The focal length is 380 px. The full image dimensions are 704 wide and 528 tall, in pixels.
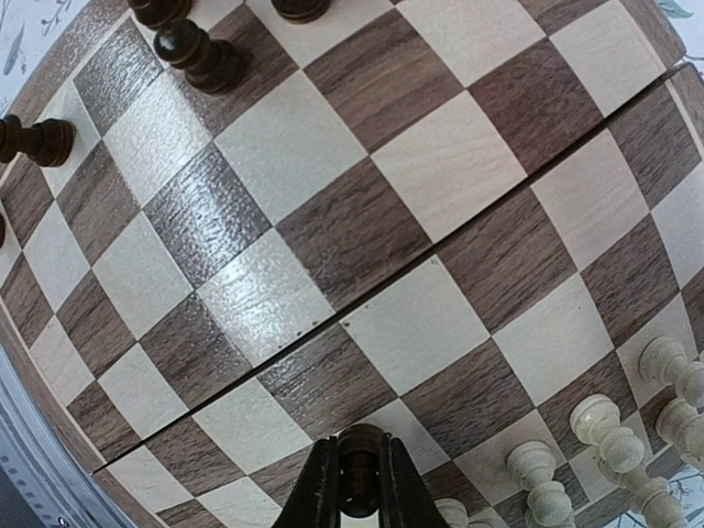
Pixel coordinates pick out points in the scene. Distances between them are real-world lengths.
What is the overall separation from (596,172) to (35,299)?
0.195 meters

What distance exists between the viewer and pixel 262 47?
8.9 centimetres

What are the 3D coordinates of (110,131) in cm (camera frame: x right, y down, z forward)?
(-7.7, -4.1, 9.6)

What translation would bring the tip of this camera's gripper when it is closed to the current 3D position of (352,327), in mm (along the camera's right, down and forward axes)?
(-2, -35, 5)

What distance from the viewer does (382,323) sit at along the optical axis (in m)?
0.097

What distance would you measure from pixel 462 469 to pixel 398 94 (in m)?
0.111

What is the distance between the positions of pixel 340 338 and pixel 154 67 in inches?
3.83

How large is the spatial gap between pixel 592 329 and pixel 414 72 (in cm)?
8.7

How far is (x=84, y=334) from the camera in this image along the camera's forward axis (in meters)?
0.108

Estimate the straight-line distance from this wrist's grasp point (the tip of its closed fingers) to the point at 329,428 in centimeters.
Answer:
1.4

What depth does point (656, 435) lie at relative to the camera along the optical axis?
0.096 metres

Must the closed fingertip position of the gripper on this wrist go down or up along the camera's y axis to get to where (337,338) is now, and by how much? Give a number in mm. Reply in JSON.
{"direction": "up", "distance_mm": 32}

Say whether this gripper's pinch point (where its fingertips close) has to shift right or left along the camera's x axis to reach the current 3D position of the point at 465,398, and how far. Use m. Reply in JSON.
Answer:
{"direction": "right", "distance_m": 0.030}

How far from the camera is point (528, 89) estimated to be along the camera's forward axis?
8.4 centimetres

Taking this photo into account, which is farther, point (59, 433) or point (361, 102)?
point (59, 433)

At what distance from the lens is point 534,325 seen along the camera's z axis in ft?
0.307

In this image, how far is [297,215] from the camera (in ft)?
0.311

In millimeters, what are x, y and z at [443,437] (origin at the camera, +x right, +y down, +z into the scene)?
(27, 52, 101)

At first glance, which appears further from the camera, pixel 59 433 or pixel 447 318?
pixel 59 433

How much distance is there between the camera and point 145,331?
105 millimetres

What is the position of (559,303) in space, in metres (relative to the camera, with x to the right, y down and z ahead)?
(0.056, 0.011, 0.092)

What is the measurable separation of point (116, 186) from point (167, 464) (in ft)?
0.328

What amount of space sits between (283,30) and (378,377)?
0.325ft

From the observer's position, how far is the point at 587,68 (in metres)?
0.081

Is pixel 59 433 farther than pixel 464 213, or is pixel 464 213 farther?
pixel 59 433
